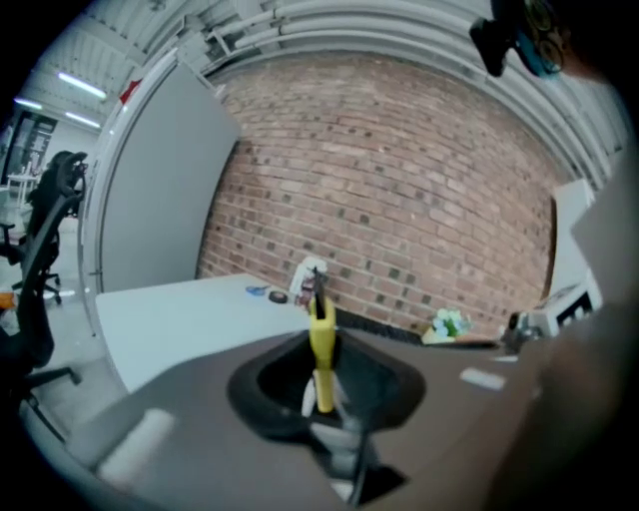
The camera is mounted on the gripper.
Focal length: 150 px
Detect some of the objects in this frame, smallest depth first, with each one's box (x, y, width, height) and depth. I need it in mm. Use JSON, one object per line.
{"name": "potted flower plant", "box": [422, 308, 50, 35], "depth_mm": 381}
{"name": "black tape roll", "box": [269, 290, 19, 14], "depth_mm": 512}
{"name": "blue scissors", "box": [246, 285, 25, 11], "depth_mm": 536}

